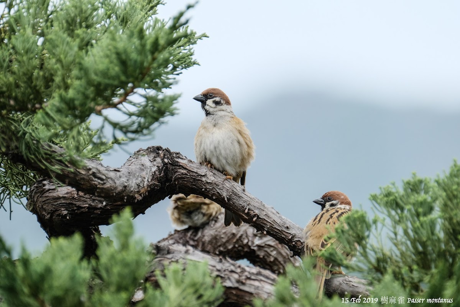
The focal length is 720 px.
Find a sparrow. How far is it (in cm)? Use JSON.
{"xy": [223, 142], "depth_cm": 65.4}
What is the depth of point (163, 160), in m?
0.544
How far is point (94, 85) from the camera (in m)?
0.375
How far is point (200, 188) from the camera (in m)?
0.565
